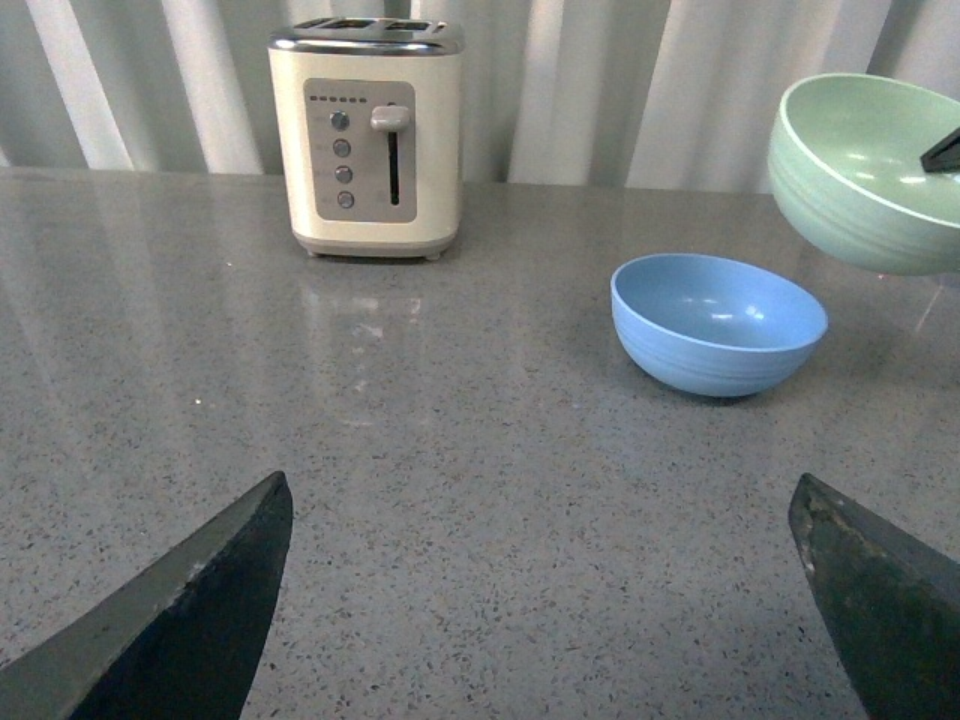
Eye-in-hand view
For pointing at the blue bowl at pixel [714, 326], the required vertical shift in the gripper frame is down.
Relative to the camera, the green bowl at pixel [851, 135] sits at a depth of 391 millimeters.
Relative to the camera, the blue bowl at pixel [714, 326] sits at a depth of 435 millimeters.
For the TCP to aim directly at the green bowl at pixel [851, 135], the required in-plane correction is 237 millimeters right and 7 millimeters up.
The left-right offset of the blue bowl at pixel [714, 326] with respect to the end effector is 163 millimeters right.
